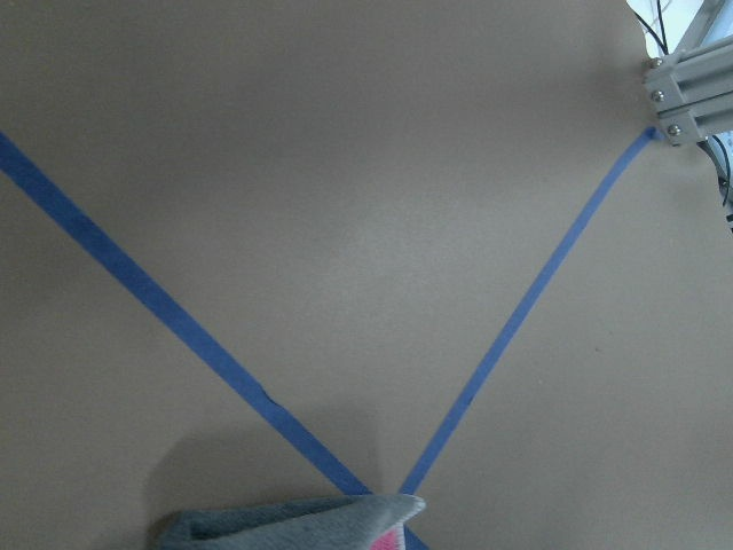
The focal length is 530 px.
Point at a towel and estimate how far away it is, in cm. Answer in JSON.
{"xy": [341, 521], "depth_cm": 25.0}
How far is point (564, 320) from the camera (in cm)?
36.1
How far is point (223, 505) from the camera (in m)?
0.24
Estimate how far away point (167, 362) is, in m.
0.23
